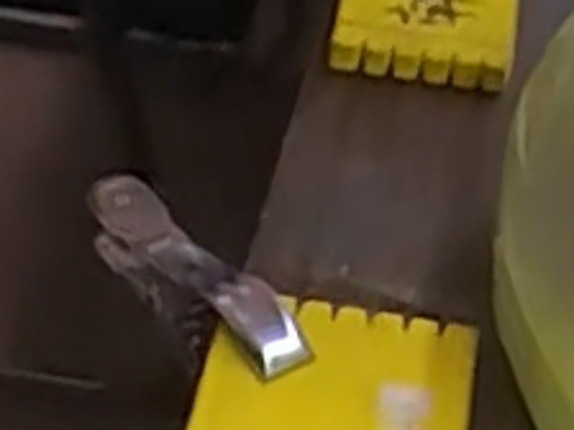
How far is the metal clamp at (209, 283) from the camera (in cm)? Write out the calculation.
Edge pixels: (89, 190), (300, 367)
Real span ≈ 9.2 cm
Apparent span = sqrt((300 - 89)^2 + (367 - 190)^2) = 275 px
Focal length ≈ 1420 px
Distance = focal length * real span / apparent span = 1420 * 9.2 / 275 = 47.5 cm
